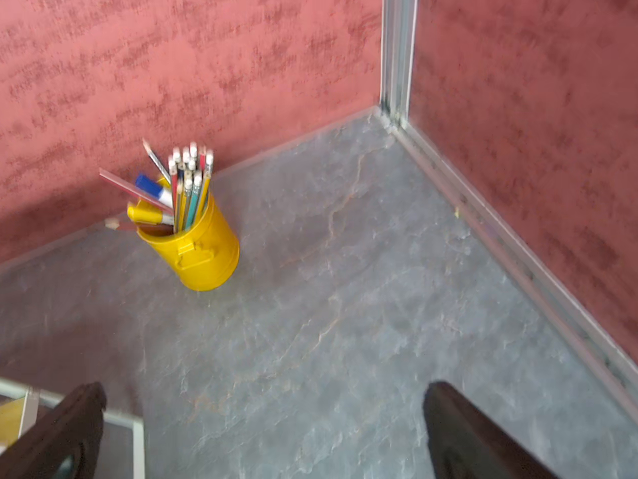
[INFO] viewer distance to the yellow metal pencil cup at (203, 250): 36.2 cm
[INFO] the surface at (34, 226) z-depth: 49.5 cm
[INFO] camera-to-surface at (432, 63) distance: 47.0 cm
